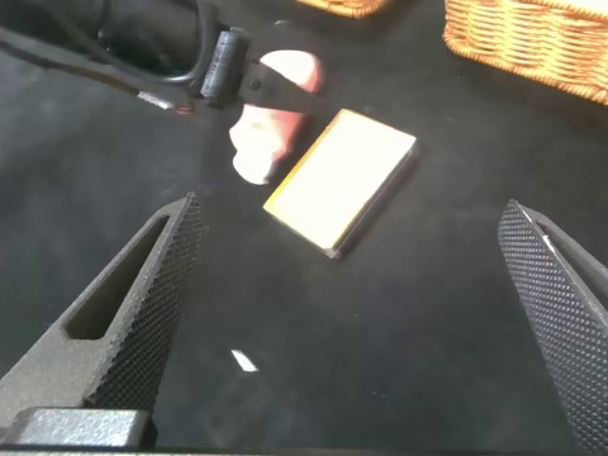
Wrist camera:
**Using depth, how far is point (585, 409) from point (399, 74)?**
approx 29.2 cm

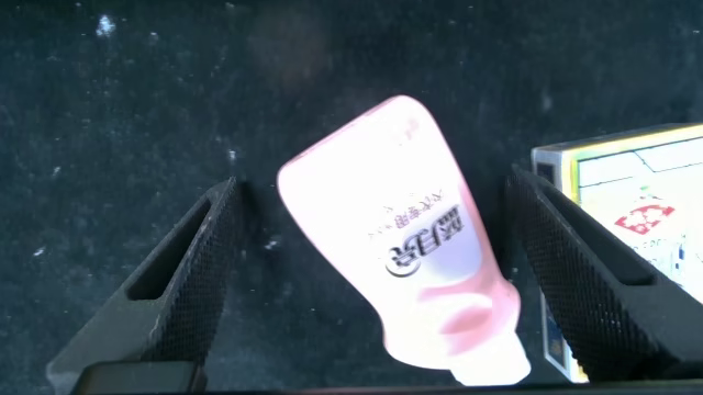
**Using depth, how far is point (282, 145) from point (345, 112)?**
approx 2.5 cm

